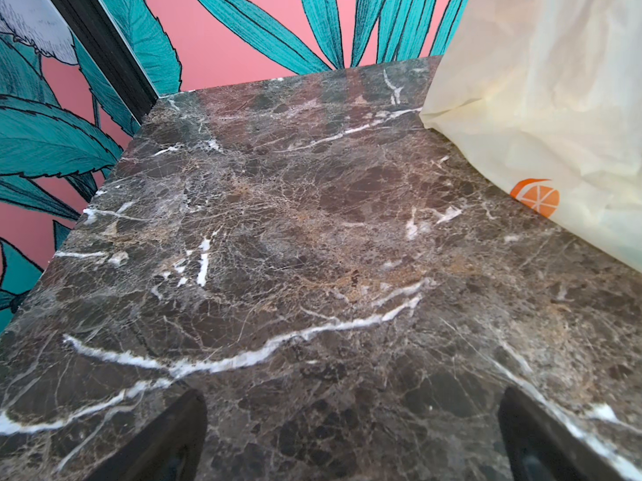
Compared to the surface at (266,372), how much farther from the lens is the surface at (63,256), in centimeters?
9.0 centimeters.
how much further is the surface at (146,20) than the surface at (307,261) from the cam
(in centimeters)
17.8 centimeters.
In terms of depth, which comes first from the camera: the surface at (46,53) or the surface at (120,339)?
The surface at (120,339).
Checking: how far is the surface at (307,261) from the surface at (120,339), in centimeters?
12.2 centimeters.
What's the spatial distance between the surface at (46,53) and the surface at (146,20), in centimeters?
10.8 centimeters.
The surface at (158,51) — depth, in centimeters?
40.6 centimeters.
